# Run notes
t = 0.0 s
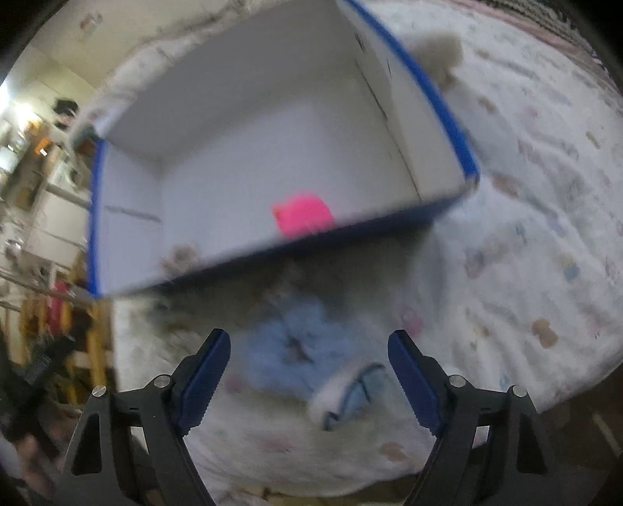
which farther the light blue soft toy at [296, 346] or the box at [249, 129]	The box
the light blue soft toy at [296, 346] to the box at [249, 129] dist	25.0 cm
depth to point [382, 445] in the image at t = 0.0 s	15.0 cm
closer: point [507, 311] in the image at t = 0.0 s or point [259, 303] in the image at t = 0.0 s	Point [507, 311] in the image at t = 0.0 s
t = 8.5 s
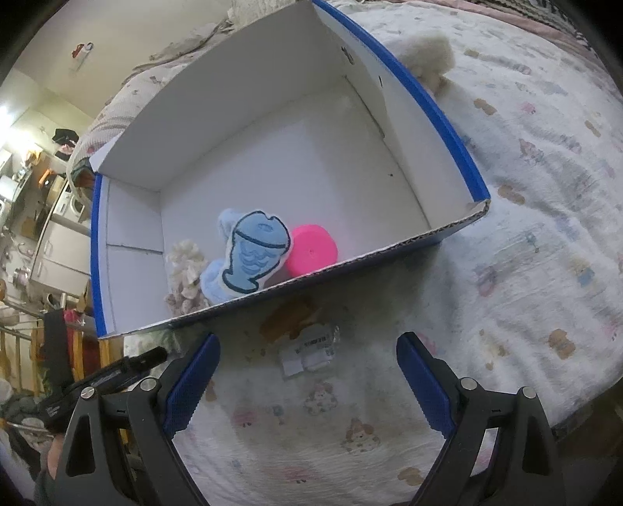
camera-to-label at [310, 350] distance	19.5 cm
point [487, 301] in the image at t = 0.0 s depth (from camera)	15.0 cm
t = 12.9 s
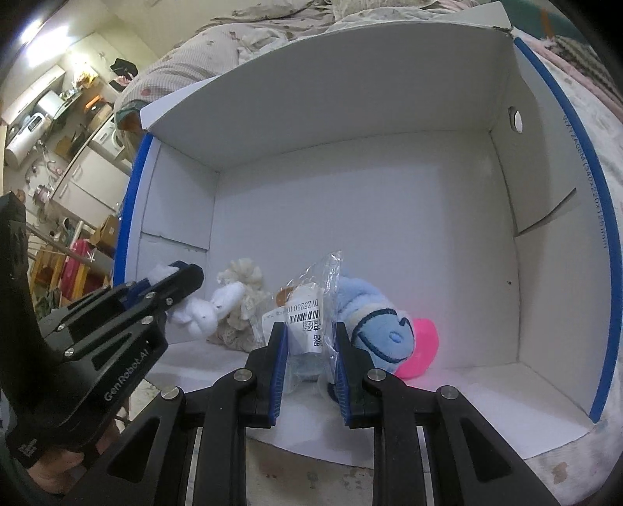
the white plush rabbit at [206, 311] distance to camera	14.0 cm
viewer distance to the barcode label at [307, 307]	11.5 cm
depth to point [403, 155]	19.3 cm
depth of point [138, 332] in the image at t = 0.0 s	28.9 cm
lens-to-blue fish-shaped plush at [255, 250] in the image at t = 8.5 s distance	15.4 cm
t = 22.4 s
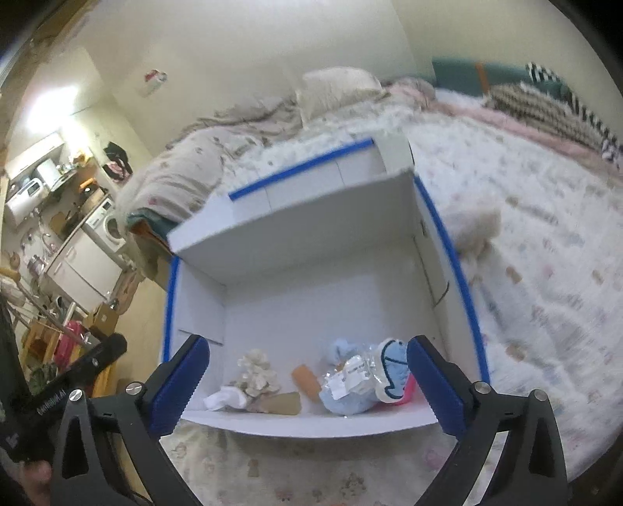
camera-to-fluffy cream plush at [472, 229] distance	25.6 cm
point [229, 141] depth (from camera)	102.6 cm
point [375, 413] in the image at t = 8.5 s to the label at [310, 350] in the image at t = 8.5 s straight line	7.7 cm
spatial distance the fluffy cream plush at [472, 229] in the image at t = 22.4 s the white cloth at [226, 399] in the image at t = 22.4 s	39.5 cm
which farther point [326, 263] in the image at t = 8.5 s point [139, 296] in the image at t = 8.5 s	Point [139, 296] in the image at t = 8.5 s
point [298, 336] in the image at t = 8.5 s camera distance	20.4 cm
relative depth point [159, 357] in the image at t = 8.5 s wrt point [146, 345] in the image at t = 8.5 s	-7.9 cm
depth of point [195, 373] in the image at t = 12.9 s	15.3 cm
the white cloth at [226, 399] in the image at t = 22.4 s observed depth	27.4 cm
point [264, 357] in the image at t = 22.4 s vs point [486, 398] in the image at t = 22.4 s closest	Point [486, 398] in the image at t = 22.4 s
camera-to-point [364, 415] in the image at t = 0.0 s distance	16.3 cm
